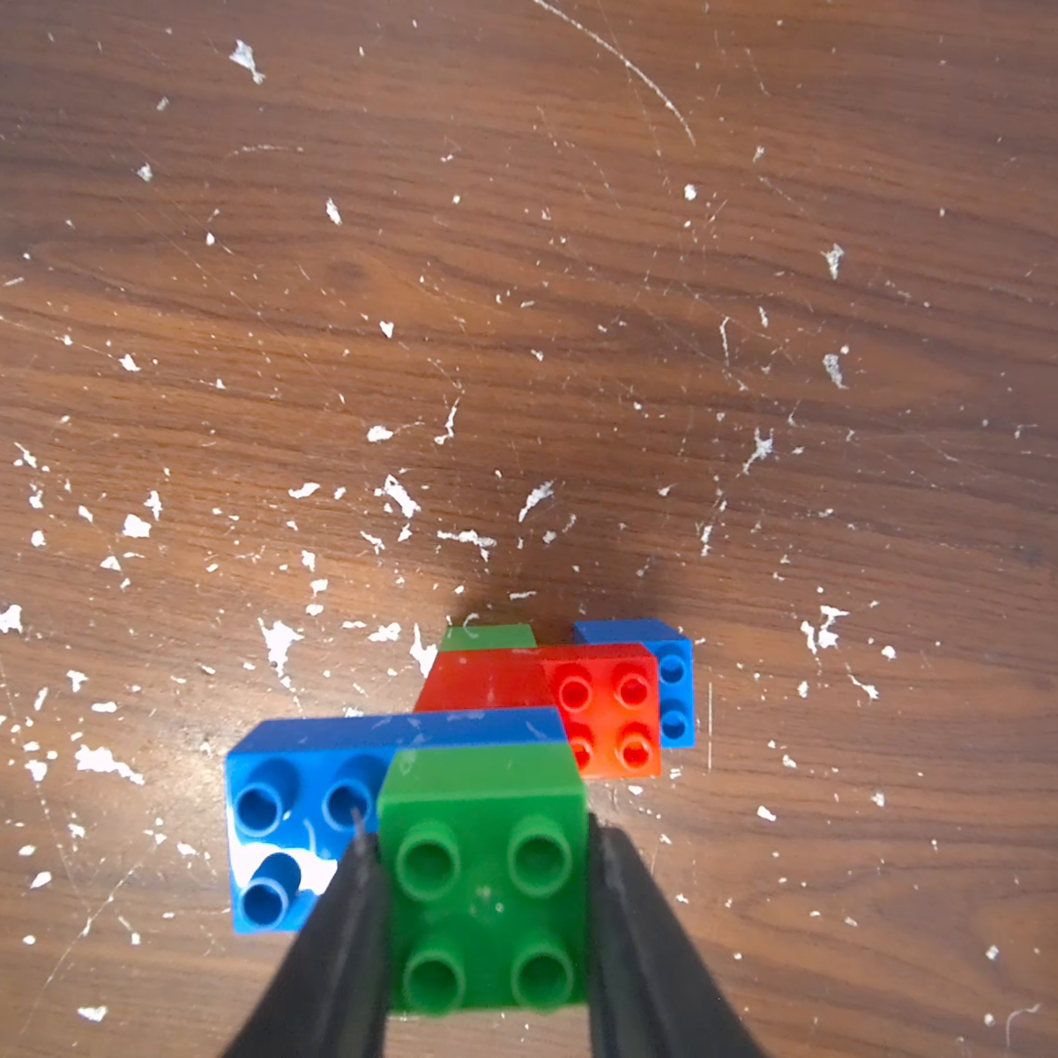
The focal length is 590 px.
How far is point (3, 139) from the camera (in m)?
0.22
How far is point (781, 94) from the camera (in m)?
0.21
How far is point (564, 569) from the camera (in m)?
0.22
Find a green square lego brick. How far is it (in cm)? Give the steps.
Position in the image: (480, 809)
Opposite edges: (392, 883), (587, 873)
Span in pixels = sqrt((587 - 392)^2 + (883 - 873)^2) = 195 px
True span ≈ 2.8 cm
Distance = focal length * true span / span in pixels = 590 * 2.8 / 195 = 8.5 cm
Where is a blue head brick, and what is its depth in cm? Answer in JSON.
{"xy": [303, 773], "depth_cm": 10.8}
